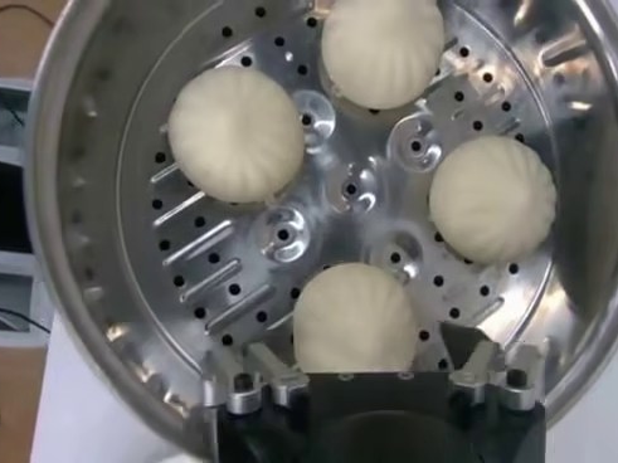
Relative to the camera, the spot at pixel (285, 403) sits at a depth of 5.8 inches.
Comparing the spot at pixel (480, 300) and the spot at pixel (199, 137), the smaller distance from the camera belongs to the spot at pixel (199, 137).
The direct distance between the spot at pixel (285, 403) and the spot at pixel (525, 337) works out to 6.6 inches.
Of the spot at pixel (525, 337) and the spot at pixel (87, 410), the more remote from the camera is the spot at pixel (87, 410).
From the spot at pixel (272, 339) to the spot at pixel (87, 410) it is 9.9 inches.
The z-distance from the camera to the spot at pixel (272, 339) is 10.1 inches.
